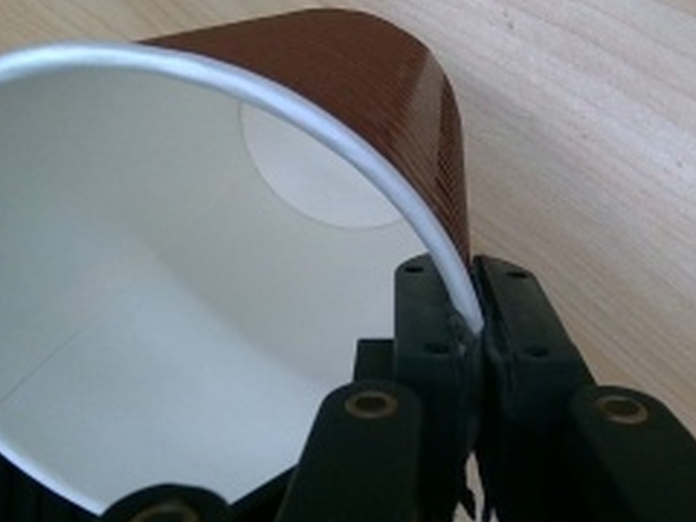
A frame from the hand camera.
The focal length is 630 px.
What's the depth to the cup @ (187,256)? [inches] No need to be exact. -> Estimated at 8 inches.
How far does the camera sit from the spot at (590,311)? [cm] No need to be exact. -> Roughly 21 centimetres from the viewpoint.
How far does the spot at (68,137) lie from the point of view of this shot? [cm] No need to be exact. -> I'd estimate 14 centimetres.
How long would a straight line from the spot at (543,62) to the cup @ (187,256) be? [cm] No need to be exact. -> Somewhere around 13 centimetres.
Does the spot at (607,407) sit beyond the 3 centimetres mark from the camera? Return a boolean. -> true
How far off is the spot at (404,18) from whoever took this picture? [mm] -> 223 millimetres or so.
